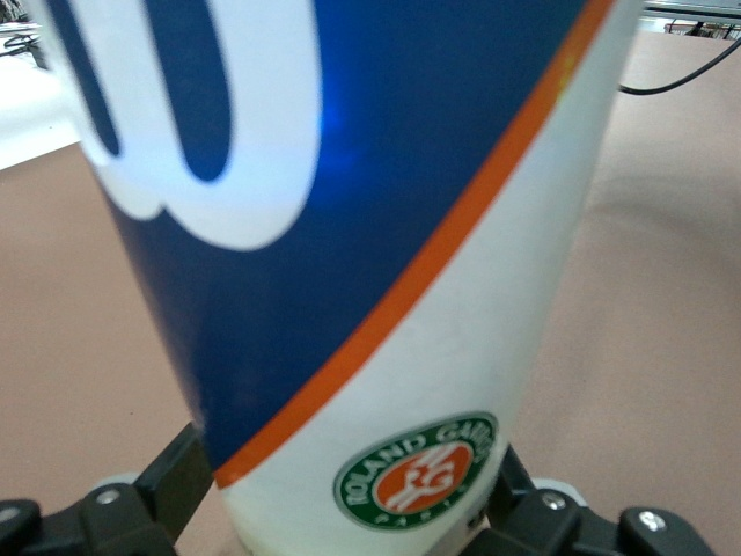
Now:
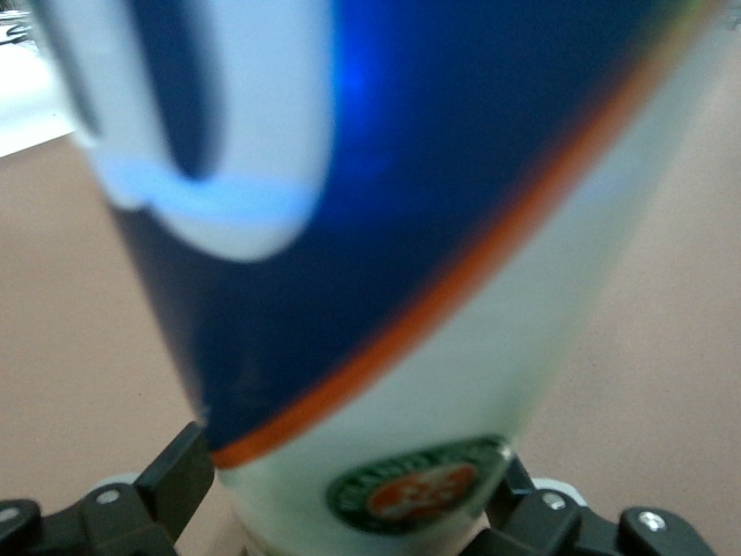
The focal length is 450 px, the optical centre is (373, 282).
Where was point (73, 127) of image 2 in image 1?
[68, 140]
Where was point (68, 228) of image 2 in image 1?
[65, 242]
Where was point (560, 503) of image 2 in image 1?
on the gripper
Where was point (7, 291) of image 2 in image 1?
[5, 305]
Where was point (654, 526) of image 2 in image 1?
on the gripper
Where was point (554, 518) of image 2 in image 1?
on the gripper
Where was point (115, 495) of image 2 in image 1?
on the gripper
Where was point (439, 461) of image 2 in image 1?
moved
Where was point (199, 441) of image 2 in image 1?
on the gripper
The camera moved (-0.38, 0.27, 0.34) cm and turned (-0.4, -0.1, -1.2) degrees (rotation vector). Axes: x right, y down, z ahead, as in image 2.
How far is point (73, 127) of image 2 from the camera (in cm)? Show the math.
Match in image 1: (68, 140)
Lens distortion: small
Corrected for the turn = (68, 140) rotated by (0.4, 0.1, 1.2) degrees = (72, 130)
Disparity in y = 130 − 127 = 3 px, too small to triangulate
Estimated depth ≈ 45.3 cm
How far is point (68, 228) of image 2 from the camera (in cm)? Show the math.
Match in image 1: (65, 242)
Lens distortion: small
Corrected for the turn = (65, 242) rotated by (0.4, 0.1, 1.2) degrees = (67, 232)
Disparity in y = 232 − 228 = 4 px, too small to triangulate
Estimated depth ≈ 31.6 cm
